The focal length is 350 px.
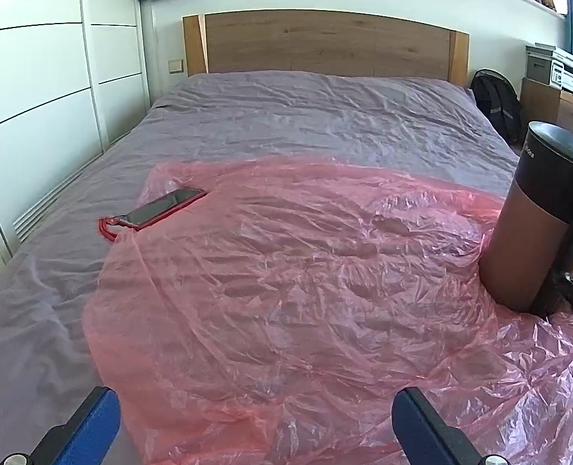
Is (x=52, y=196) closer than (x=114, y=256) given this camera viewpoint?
No

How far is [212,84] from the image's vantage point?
146.9cm

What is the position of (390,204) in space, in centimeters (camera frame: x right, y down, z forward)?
(17.1, -5.0, 55.0)

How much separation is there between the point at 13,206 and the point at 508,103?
2.326m

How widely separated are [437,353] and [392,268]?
0.140 metres

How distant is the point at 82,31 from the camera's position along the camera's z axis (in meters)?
1.032

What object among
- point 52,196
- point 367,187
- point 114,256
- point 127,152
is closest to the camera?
point 114,256

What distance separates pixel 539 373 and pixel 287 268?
0.330 meters

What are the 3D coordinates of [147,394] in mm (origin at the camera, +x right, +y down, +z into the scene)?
(-122, 140, 261)

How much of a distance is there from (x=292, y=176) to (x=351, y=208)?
15.2 cm

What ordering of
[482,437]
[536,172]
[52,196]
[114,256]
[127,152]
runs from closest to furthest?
1. [482,437]
2. [536,172]
3. [114,256]
4. [127,152]
5. [52,196]

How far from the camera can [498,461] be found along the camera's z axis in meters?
0.060

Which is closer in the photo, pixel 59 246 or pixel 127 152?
pixel 59 246

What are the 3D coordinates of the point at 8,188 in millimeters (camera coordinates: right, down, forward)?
(-776, -166, 743)

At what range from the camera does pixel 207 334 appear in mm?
328

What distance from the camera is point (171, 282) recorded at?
15.46 inches

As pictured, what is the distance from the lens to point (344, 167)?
2.162 ft

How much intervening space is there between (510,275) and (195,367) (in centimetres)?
40.3

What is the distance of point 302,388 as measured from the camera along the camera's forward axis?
0.899 ft

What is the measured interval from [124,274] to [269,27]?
5.528ft

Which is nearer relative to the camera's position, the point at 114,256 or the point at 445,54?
the point at 114,256

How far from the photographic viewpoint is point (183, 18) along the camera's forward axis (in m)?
1.562

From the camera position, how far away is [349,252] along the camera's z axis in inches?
18.00
